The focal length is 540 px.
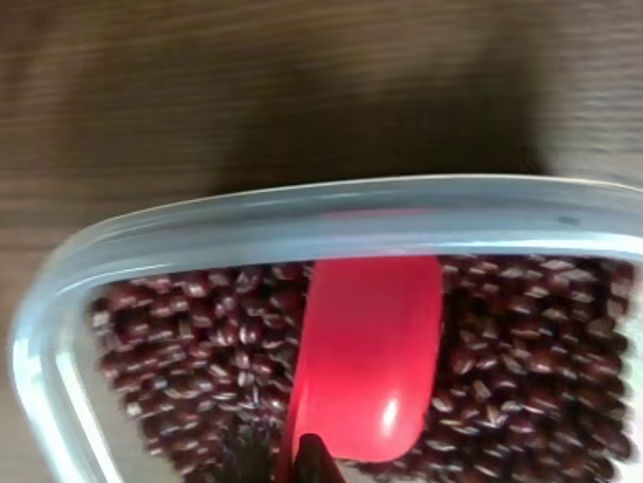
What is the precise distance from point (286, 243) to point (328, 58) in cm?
7.7

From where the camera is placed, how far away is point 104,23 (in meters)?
0.157

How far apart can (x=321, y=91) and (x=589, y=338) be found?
3.91 inches

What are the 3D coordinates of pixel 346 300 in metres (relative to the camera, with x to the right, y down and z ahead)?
(0.005, 0.012, 0.108)

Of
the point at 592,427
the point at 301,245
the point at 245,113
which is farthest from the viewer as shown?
the point at 245,113

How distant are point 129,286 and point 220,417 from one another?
1.97 inches

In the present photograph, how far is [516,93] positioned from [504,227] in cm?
7.6

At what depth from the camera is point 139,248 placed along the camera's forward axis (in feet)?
0.342

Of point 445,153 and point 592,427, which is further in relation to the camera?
point 445,153

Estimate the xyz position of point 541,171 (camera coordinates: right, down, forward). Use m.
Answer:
(0.065, -0.021, 0.164)

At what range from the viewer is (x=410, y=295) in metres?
0.113

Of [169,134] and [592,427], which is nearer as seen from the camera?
[592,427]

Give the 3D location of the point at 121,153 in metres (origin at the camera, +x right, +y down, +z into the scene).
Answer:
(-0.066, -0.029, 0.174)

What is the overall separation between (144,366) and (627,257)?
11.5cm

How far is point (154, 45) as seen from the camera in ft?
0.518

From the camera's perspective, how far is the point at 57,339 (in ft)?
0.396

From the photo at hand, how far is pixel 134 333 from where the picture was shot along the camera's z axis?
0.135m

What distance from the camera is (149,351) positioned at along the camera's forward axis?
0.140 meters

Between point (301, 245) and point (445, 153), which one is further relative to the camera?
point (445, 153)

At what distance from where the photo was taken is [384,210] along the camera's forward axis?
0.325 ft

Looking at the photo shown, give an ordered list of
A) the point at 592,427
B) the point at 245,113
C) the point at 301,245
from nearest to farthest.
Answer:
the point at 301,245 < the point at 592,427 < the point at 245,113

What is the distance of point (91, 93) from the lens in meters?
0.166

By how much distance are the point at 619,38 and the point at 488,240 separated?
90 millimetres
